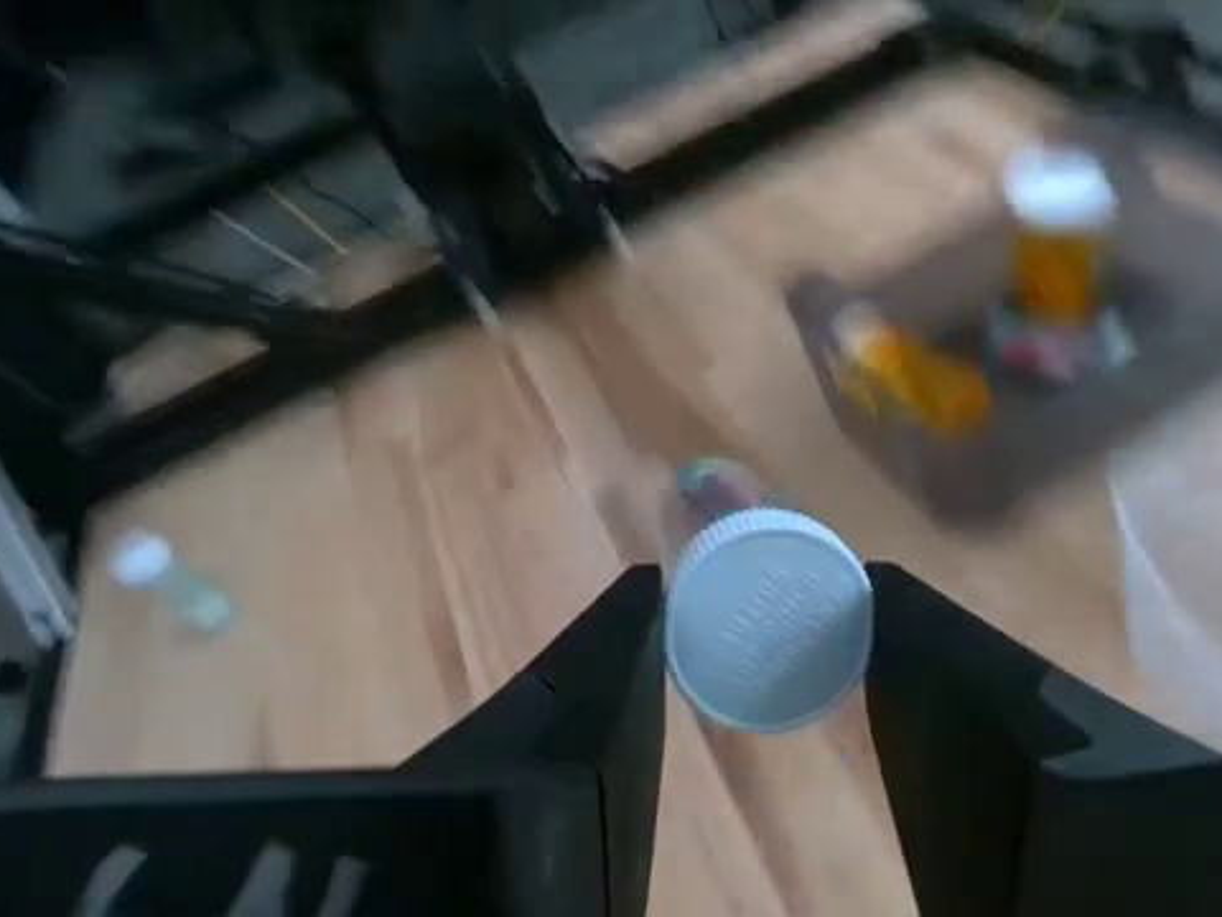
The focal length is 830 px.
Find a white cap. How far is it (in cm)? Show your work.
Location: (770, 610)
Edges: (768, 510), (768, 732)
Span in pixels = 732 - 510 = 222 px
Real span ≈ 2.8 cm
Distance from the camera = focal length × real span / span in pixels = 830 × 2.8 / 222 = 10.5 cm
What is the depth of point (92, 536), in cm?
55.9
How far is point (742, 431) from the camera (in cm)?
44.8
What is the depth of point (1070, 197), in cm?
38.9
